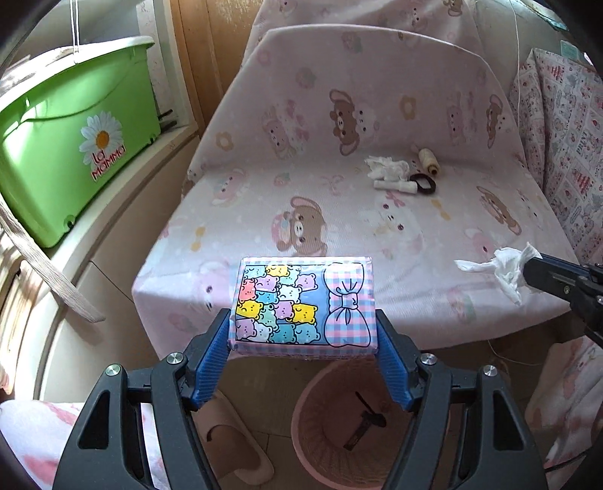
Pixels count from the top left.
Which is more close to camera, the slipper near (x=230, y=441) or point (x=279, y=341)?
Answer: Point (x=279, y=341)
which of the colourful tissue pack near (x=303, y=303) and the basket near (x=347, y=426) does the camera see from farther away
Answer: The basket
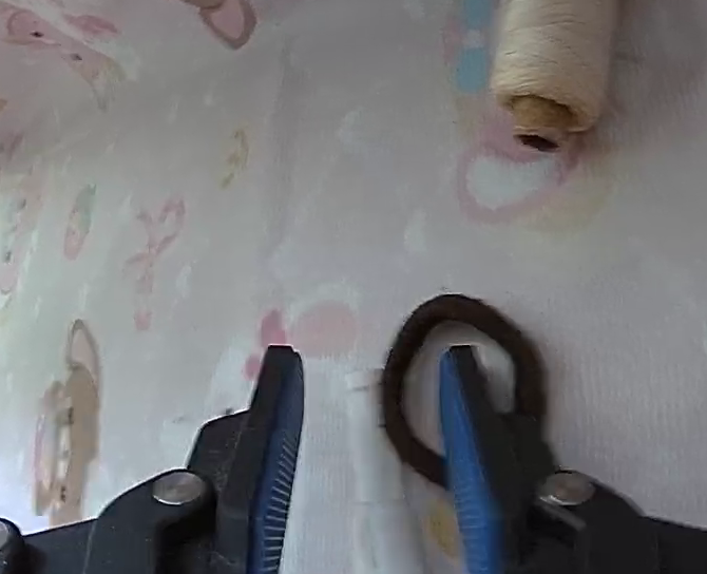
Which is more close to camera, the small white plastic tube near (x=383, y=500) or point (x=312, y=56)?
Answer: The small white plastic tube near (x=383, y=500)
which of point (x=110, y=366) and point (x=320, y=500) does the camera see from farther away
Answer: Point (x=110, y=366)
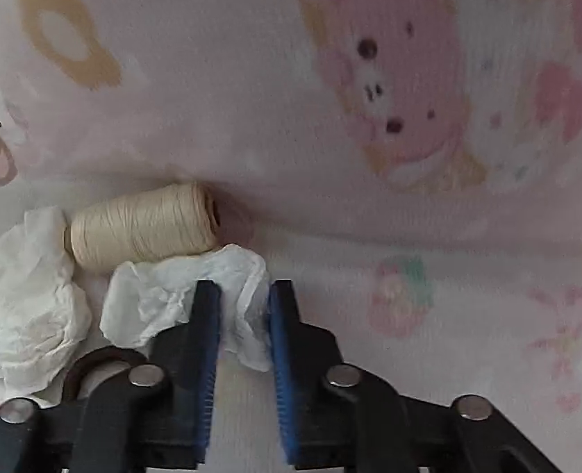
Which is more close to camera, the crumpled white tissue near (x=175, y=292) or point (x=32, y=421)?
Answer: Point (x=32, y=421)
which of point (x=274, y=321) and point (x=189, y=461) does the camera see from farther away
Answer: Point (x=274, y=321)
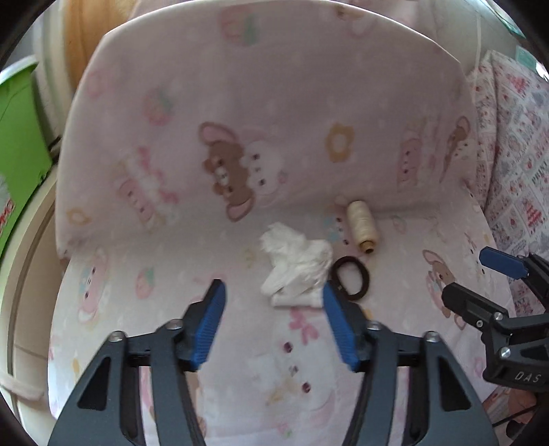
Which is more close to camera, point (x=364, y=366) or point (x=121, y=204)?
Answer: Point (x=364, y=366)
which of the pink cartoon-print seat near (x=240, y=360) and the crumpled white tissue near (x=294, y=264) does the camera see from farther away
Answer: The crumpled white tissue
